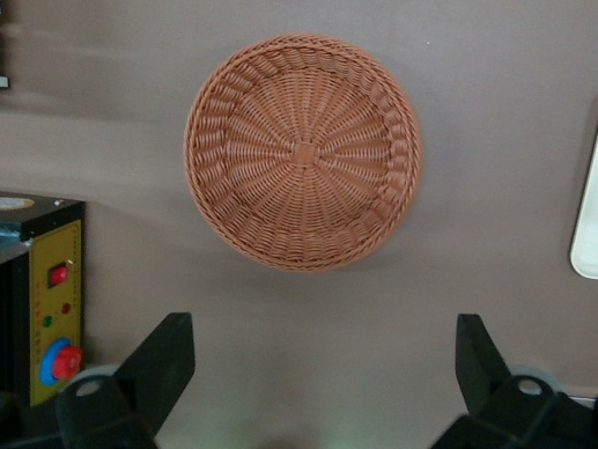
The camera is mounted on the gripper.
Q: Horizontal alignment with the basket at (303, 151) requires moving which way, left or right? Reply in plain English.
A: With respect to the fingers, the basket at (303, 151) is located on the left.
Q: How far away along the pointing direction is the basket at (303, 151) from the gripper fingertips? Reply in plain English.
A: Counting only the direction the gripper points, the basket at (303, 151) is ahead of the jaw tips by 437 millimetres.
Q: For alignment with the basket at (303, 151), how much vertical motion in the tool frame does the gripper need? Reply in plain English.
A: In the tool frame, the up-or-down offset from the tool line to the basket at (303, 151) is 15 millimetres up.
